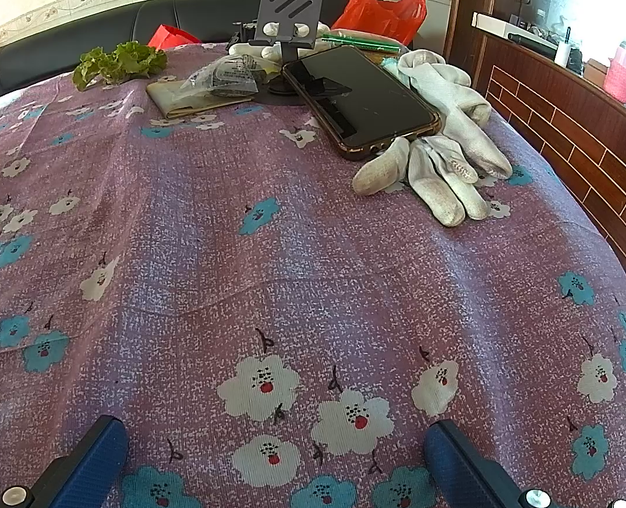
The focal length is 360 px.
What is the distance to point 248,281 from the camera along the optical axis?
0.146m

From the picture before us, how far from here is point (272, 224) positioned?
171 mm

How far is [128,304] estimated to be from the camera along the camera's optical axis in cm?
13.0

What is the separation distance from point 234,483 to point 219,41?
139.6 cm

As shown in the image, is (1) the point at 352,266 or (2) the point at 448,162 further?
(2) the point at 448,162

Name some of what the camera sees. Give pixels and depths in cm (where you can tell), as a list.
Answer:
- red bag (380, 3)
- phone stand (287, 14): 27.7 cm

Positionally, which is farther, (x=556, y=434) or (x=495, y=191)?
(x=495, y=191)

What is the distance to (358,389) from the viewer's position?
11.6 centimetres

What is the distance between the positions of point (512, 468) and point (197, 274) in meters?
0.146

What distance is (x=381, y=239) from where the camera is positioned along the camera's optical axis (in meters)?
0.174

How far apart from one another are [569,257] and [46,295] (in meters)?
0.269

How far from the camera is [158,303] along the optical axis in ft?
0.436

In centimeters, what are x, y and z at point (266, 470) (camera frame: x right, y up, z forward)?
(-1.3, -6.5, 9.3)

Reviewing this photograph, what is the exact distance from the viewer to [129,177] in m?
0.187

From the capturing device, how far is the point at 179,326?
0.127 m

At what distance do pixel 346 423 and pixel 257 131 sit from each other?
7.95 inches

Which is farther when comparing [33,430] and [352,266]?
[352,266]

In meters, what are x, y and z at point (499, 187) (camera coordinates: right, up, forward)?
(0.123, 0.048, 0.210)
